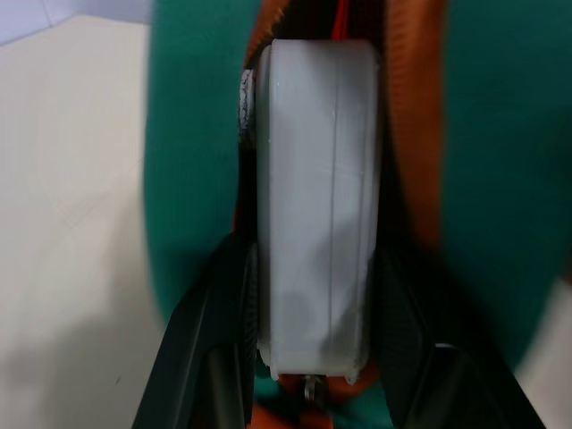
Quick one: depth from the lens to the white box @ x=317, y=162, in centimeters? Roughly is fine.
8 cm.
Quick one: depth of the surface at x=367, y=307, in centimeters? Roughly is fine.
8 cm.
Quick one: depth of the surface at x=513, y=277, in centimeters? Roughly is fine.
7 cm.
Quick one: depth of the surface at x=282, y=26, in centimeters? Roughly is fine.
9 cm.
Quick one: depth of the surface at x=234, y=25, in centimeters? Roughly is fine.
7 cm.
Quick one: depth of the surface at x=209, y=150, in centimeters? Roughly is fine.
7 cm.
